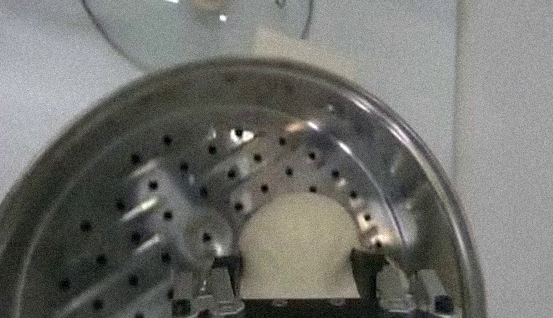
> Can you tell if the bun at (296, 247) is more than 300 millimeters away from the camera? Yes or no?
No
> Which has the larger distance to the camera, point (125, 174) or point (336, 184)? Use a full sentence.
Between point (125, 174) and point (336, 184), the one lying at greater depth is point (336, 184).
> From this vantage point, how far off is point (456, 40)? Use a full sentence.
The estimated depth of point (456, 40) from the camera is 610 millimeters.
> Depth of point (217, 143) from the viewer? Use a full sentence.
The distance between the camera and point (217, 143) comes out to 300 millimeters.
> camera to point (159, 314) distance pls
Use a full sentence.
From the look of it, point (159, 314) is 260 millimeters from the camera.
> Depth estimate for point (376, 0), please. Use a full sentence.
In this image, the depth of point (376, 0) is roughly 570 millimeters.
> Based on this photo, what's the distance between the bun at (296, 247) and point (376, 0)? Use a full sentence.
As the crow flies, the bun at (296, 247) to point (376, 0) is 463 millimeters.
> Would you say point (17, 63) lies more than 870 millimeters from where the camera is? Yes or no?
No
